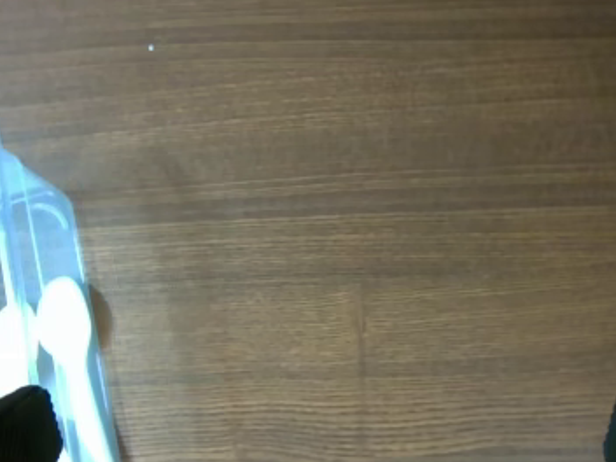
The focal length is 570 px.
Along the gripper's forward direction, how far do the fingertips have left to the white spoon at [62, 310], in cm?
approximately 21.3cm
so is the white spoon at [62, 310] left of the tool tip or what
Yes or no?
yes
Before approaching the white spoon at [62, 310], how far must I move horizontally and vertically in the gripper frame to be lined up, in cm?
16.4cm to the left and 12.6cm down
